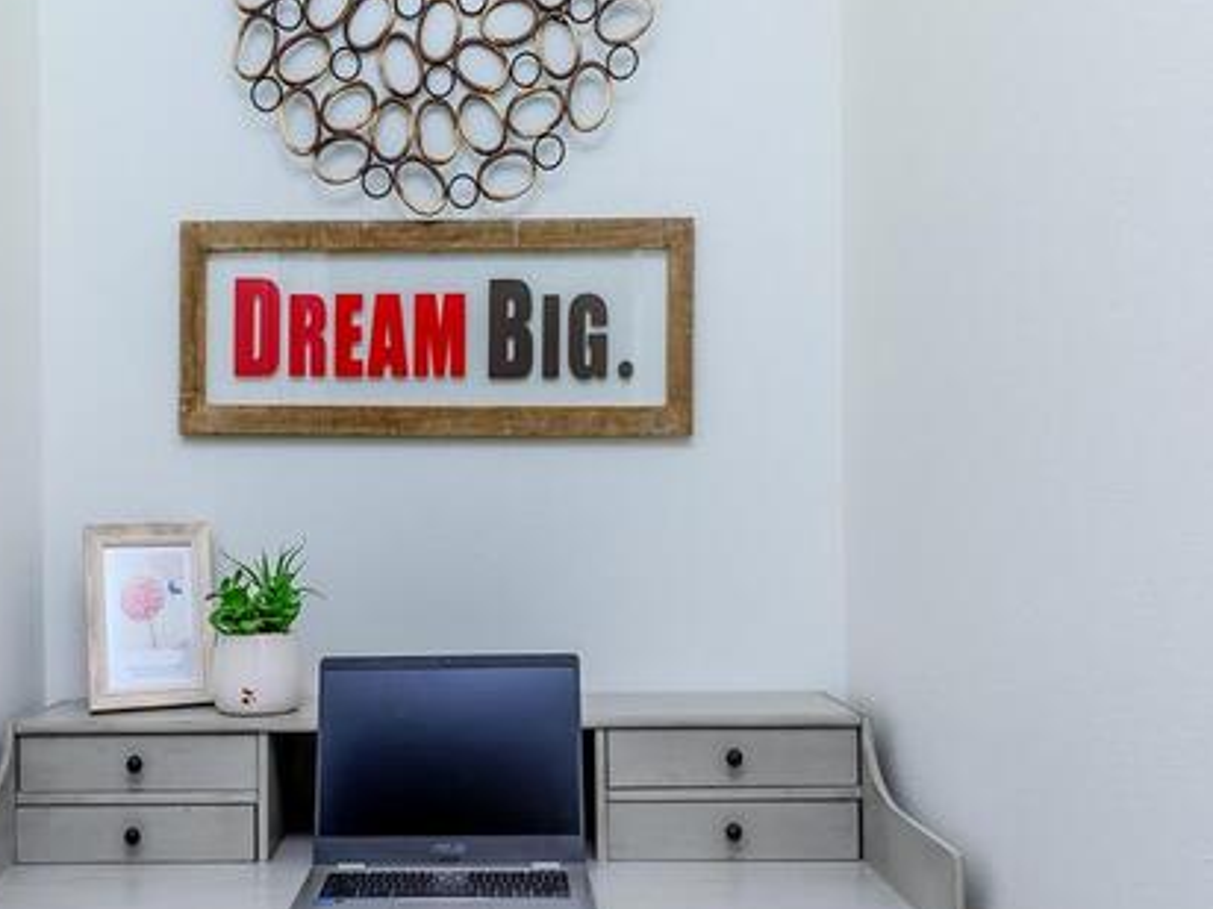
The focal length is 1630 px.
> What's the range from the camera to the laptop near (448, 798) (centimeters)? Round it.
183
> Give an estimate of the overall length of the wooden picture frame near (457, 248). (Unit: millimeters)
637
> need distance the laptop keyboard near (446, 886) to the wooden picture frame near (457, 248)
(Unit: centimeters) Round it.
81
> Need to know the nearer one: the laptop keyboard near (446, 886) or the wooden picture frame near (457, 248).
laptop keyboard
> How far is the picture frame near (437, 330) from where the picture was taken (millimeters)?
2057
